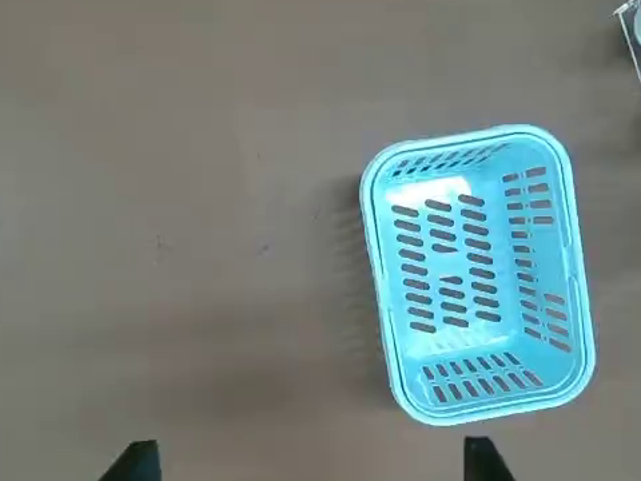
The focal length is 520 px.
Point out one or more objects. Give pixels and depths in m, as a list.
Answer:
- basket [370,246]: 0.485 m

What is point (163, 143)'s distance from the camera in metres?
0.636

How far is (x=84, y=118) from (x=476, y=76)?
1.556 feet

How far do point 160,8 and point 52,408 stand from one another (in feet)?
1.659

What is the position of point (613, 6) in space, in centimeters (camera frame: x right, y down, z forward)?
(35.7, -28.5, 62.0)

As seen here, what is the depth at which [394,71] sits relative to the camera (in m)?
0.628

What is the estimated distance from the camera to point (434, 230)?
627 millimetres

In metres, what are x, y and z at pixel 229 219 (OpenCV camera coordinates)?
(-0.110, -0.025, 0.638)

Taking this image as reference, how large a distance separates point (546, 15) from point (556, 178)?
25.9 cm

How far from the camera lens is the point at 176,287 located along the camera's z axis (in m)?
0.641

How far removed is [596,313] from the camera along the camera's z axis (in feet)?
2.075

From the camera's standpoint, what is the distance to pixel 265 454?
0.645m

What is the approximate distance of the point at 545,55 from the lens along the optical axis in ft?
2.046

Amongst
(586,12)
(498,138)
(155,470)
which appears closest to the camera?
(155,470)

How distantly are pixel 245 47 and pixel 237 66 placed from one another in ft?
0.079

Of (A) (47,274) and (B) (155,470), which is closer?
(B) (155,470)

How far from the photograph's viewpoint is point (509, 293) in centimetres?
62.4
